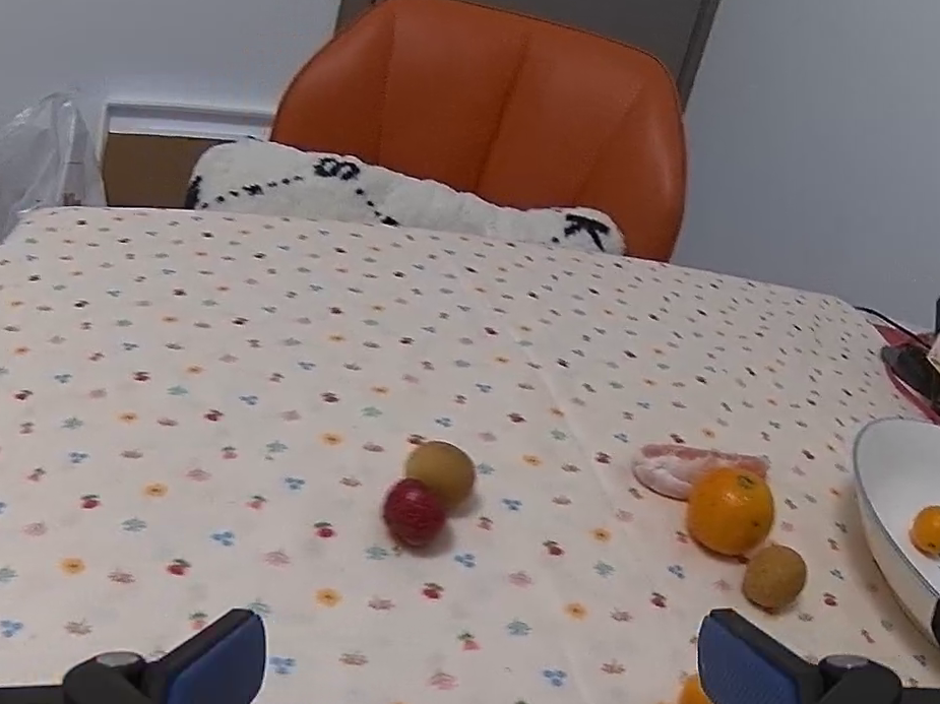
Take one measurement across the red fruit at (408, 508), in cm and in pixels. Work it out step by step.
Actual size ≈ 2.3 cm
Endpoints: (391, 488), (433, 538)
Size in pixels = √((433 − 391)² + (538 − 488)²) = 65 px
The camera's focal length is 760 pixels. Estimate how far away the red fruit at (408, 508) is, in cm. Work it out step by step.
Distance = focal length × actual size ÷ size in pixels = 760 × 2.3 ÷ 65 = 26.9 cm
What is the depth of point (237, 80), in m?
1.491
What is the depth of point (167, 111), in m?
1.474
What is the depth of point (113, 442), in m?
0.281
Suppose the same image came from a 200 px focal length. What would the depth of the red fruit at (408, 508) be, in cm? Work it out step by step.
Distance = focal length × actual size ÷ size in pixels = 200 × 2.3 ÷ 65 = 7.1 cm
